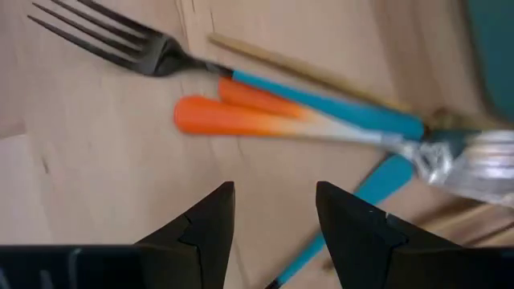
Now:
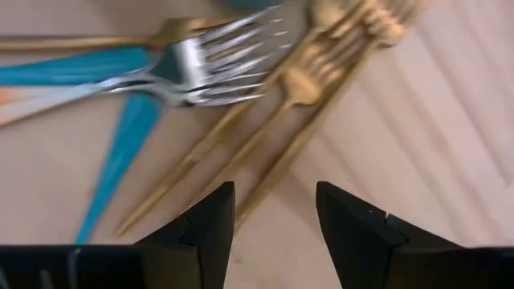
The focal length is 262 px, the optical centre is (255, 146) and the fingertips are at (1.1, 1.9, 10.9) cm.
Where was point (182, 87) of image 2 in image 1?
[430, 167]
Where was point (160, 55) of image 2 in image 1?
[426, 135]
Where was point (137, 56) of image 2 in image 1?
[410, 128]
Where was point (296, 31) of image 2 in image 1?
out of view
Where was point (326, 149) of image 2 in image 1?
out of view
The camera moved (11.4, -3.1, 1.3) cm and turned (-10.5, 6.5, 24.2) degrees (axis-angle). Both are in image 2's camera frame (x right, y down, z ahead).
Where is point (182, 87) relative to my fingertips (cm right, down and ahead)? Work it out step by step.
In image 1: (430, 167)
Lens distortion: small
With the camera's turn undone = (430, 167) rotated by (10.5, -6.5, -24.2) degrees = (378, 55)
Shift in x = 378 - 182 = 196 px
Pixels from centre = 378 - 255 = 123 px
Depth = (focal length · move right - pixels from centre · move ahead) / shift = (262 · 11.4 - 123 · 1.3) / 196 = (2986.8 - 159.9) / 196 = 2826.9 / 196 = 14.4 cm
Right of the camera = (x - centre x) · depth / focal length = (182 - 255) · 14.4 / 262 = -4.0 cm
Down from the camera = (y - centre y) · depth / focal length = (87 - 146) · 14.4 / 262 = -3.2 cm
From the fingertips = (right, down, depth) - fingertips = (-4.0, -3.2, 14.4) - (1.1, 1.9, 10.9) = (-5.1, -5.1, 3.5) cm
Between the fingers? no
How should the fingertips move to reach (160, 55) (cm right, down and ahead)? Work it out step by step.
In image 1: (426, 135)
Lens distortion: small
With the camera's turn undone = (426, 135) rotated by (10.5, -6.5, -24.2) degrees = (365, 27)
Shift in x = 365 - 160 = 205 px
Pixels from centre = 365 - 255 = 110 px
Depth = (focal length · move right - pixels from centre · move ahead) / shift = (262 · 11.4 - 110 · 1.3) / 205 = (2986.8 - 143) / 205 = 2843.8 / 205 = 13.9 cm
Right of the camera = (x - centre x) · depth / focal length = (160 - 255) · 13.9 / 262 = -5.0 cm
Down from the camera = (y - centre y) · depth / focal length = (55 - 146) · 13.9 / 262 = -4.8 cm
From the fingertips = (right, down, depth) - fingertips = (-5.0, -4.8, 13.9) - (1.1, 1.9, 10.9) = (-6.1, -6.7, 3.0) cm
Between the fingers? no
